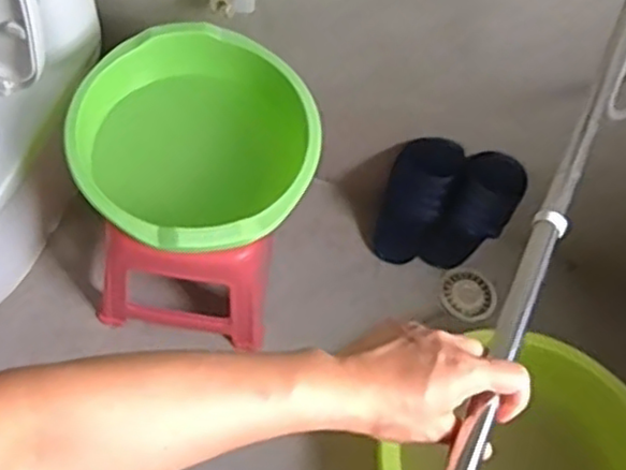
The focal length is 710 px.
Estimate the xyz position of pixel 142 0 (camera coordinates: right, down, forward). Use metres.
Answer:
(-0.305, -0.421, 1.209)

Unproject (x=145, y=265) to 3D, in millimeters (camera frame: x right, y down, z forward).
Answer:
(-282, 52, 1181)

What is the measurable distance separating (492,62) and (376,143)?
31.6 centimetres

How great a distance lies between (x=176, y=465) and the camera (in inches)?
15.82

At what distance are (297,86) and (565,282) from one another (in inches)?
29.90

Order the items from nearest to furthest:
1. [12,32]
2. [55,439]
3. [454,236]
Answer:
[55,439] < [12,32] < [454,236]

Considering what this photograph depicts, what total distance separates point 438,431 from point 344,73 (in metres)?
0.87

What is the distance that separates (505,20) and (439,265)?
60.7cm

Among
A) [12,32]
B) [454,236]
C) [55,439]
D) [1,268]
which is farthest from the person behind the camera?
[454,236]

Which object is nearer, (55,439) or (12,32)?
(55,439)

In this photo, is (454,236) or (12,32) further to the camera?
(454,236)

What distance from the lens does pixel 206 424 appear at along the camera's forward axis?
0.40 m

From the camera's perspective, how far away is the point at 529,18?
41.63 inches

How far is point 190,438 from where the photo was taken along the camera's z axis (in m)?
0.40

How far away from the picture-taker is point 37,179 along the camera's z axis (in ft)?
4.12

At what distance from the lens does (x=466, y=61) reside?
1177 millimetres

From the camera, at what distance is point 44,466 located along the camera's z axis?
339 mm

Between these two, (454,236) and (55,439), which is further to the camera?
(454,236)

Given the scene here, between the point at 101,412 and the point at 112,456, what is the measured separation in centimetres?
2.5

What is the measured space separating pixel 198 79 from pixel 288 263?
0.55 m

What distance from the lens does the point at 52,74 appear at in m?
1.15

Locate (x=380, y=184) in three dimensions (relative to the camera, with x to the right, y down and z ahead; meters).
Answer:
(0.131, -0.106, 1.475)

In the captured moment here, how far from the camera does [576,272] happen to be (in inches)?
61.21
